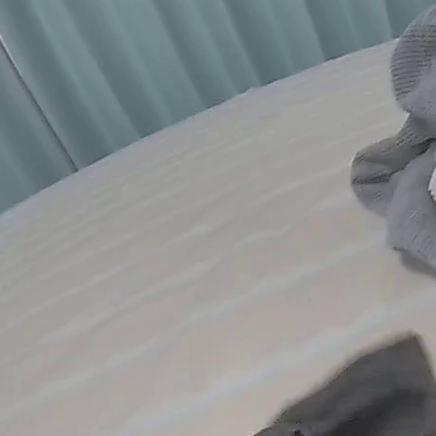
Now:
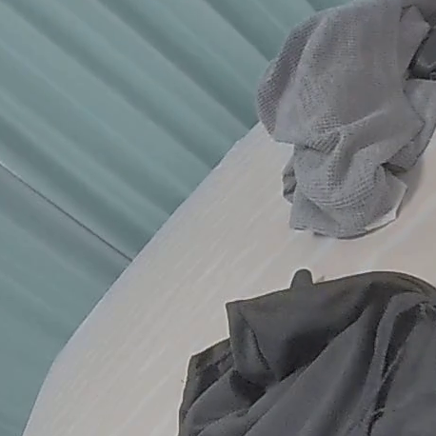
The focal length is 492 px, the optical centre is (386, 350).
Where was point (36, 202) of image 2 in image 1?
[2, 64]
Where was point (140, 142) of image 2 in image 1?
[141, 47]
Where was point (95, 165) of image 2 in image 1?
[83, 51]
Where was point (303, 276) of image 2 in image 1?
[416, 337]
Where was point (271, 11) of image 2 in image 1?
out of view
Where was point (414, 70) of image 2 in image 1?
out of view
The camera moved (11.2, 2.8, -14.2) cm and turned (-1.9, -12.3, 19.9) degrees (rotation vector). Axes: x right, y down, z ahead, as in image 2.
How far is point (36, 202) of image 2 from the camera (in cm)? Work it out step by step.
In image 1: (2, 64)
Lens distortion: too large to triangulate
Depth by eye ~ 137.1 cm
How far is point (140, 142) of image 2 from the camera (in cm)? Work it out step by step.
In image 1: (141, 47)
Lens distortion: too large to triangulate
Depth by eye ~ 136.8 cm
